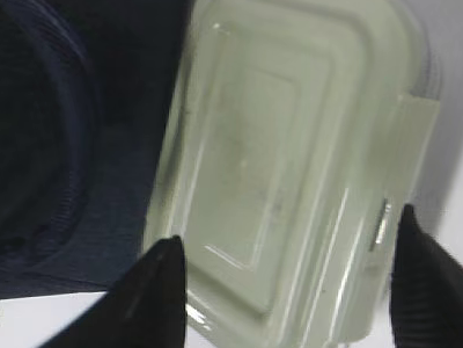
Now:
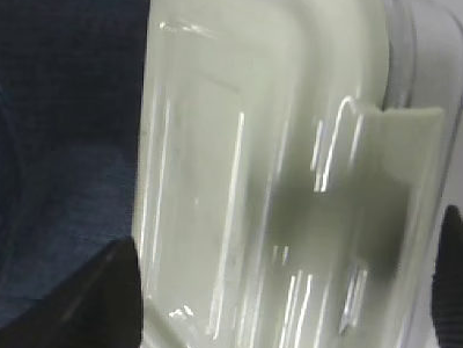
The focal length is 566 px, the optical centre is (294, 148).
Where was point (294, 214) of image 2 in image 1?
[344, 167]
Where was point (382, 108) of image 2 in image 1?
[413, 96]
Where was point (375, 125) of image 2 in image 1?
[408, 108]
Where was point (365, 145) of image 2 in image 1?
[400, 120]
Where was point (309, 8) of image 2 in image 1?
[366, 28]
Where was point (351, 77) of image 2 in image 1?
[395, 75]
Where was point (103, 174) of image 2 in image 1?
[109, 152]
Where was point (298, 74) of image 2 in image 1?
[356, 71]
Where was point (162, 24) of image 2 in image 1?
[215, 27]
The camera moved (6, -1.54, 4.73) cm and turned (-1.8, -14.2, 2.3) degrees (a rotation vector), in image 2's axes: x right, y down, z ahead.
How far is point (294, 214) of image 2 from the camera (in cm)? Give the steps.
Match in image 1: (344, 167)
Lens distortion: small
Without the rotation = (344, 167) rotated by (1.8, 14.2, -2.3) degrees = (492, 145)
Shift in x = 492 − 294 = 198 px
Pixels from centre = 492 − 294 = 198 px
Depth = (focal length × move right − pixels from centre × move ahead) / shift = (566 × 6 − 198 × 4.73) / 198 = (3396 − 936.54) / 198 = 2459.46 / 198 = 12.4 cm
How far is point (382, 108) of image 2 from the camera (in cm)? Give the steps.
Match in image 1: (413, 96)
Lens distortion: small
Without the rotation = (413, 96) rotated by (1.8, 14.2, -2.3) degrees = (569, 64)
Shift in x = 569 − 382 = 187 px
Pixels from centre = 569 − 294 = 275 px
Depth = (focal length × move right − pixels from centre × move ahead) / shift = (566 × 6 − 275 × 4.73) / 187 = (3396 − 1300.75) / 187 = 2095.25 / 187 = 11.2 cm
